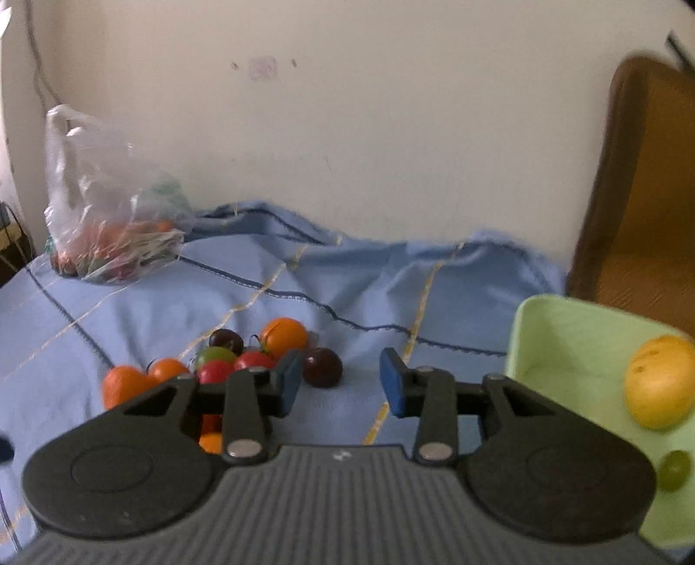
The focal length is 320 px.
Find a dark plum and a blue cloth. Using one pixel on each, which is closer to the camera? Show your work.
Dark plum: pixel (322, 367), depth ~ 19.4 cm
Blue cloth: pixel (130, 304), depth ~ 27.8 cm
Comparison: 19.4 < 27.8
Closer to the camera: dark plum
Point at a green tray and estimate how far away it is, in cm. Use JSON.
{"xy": [564, 347], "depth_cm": 18.8}
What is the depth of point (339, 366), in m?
0.198
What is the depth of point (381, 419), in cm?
17.7
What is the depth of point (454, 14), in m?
0.198
